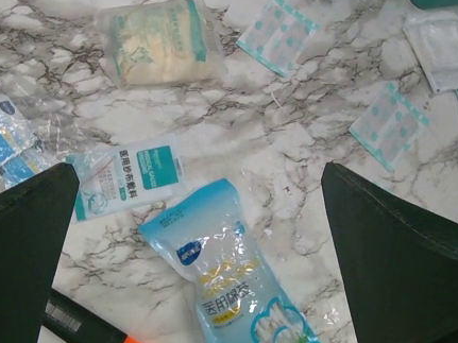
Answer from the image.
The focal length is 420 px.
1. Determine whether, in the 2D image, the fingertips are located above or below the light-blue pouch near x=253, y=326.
above
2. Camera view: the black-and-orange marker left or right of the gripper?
left
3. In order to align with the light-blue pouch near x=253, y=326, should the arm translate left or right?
right
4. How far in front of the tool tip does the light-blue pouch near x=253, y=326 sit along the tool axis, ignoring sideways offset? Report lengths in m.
0.005 meters
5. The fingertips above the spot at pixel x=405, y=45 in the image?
no
